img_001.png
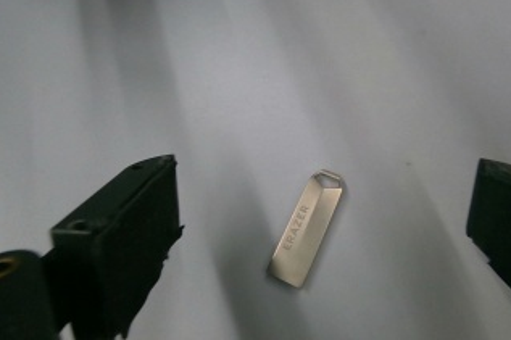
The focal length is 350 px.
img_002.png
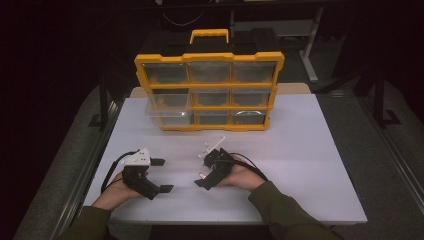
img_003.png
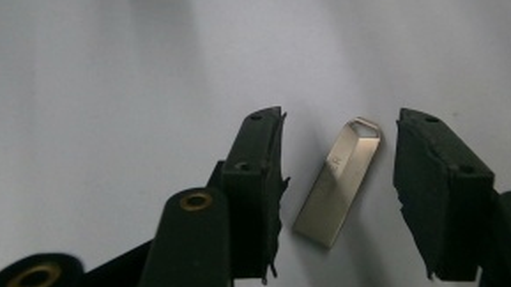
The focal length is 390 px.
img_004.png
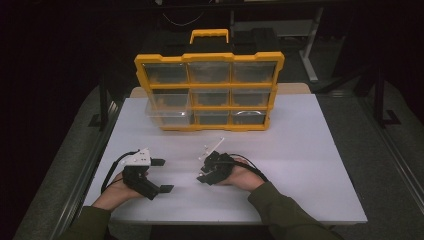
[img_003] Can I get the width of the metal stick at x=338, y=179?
1.2 centimetres

